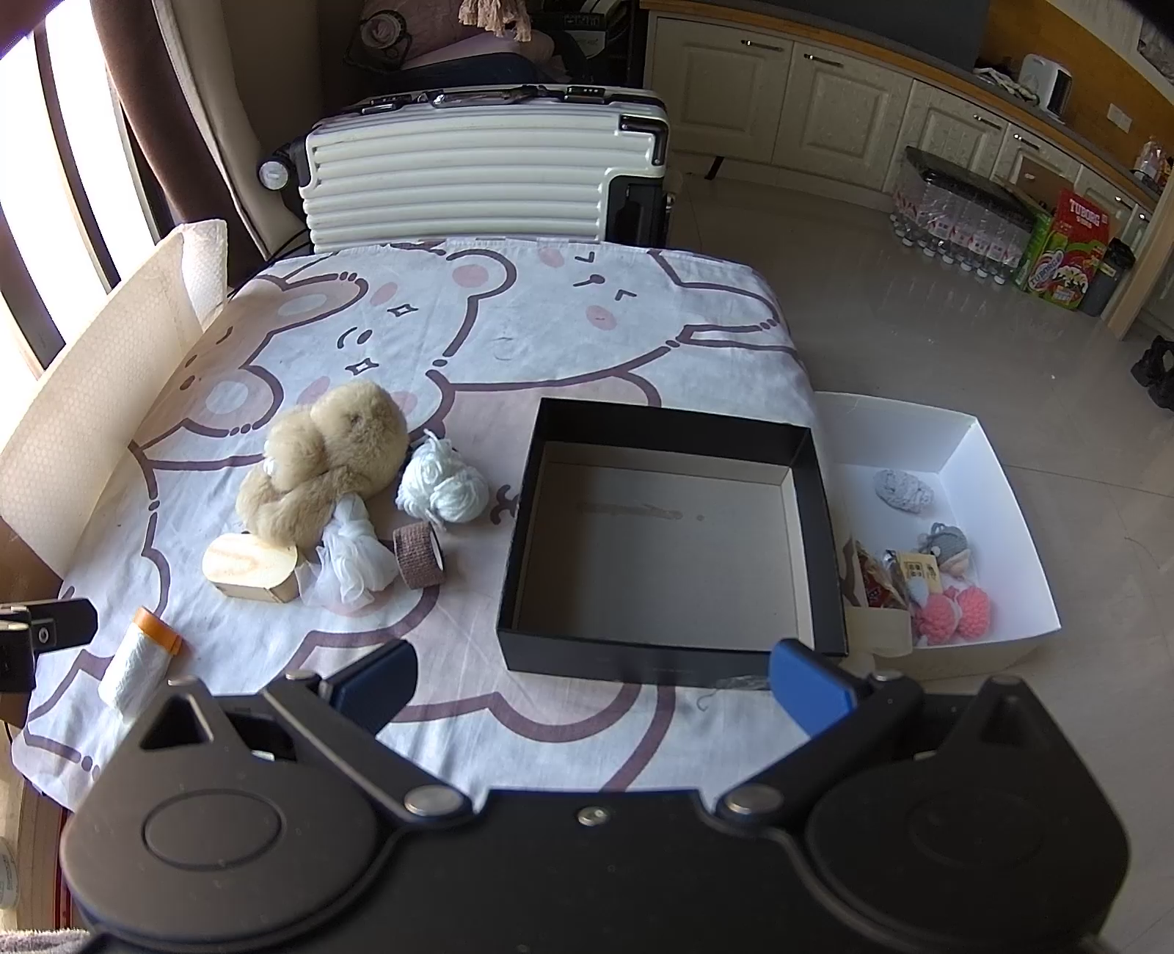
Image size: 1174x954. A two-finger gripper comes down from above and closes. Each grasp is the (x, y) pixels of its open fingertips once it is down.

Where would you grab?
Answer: [[393, 575], [457, 559]]

